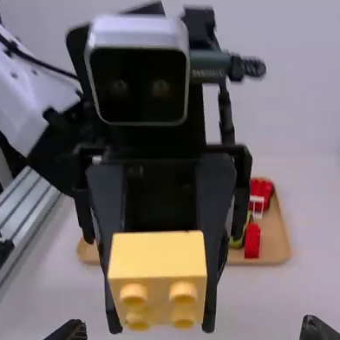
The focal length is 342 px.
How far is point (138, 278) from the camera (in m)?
0.108
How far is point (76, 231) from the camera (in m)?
0.669
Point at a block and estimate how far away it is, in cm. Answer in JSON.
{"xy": [158, 272], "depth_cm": 10.8}
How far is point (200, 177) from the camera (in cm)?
16.7
